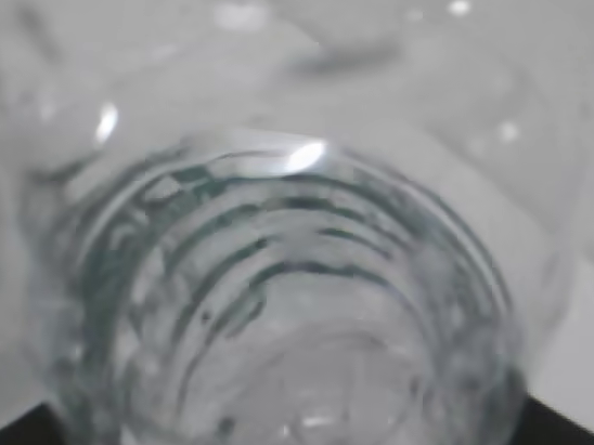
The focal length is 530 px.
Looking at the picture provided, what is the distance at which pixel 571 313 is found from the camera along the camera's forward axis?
35.6cm

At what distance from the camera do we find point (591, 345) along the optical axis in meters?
0.34

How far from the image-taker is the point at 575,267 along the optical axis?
0.39 meters

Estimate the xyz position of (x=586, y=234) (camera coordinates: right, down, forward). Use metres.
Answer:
(0.216, 0.009, 0.404)

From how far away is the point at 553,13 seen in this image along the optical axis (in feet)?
1.20

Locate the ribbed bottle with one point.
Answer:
(285, 309)

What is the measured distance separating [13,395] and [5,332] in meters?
0.03

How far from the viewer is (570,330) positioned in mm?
343

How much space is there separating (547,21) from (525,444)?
37.2 centimetres

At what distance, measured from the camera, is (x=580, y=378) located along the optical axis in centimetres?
31.6

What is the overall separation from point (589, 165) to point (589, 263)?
0.243 feet

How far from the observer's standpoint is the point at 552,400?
11.67 inches

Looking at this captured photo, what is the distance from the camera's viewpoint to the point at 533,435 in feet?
0.23

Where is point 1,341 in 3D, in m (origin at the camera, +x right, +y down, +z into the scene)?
(-0.118, 0.048, 0.213)
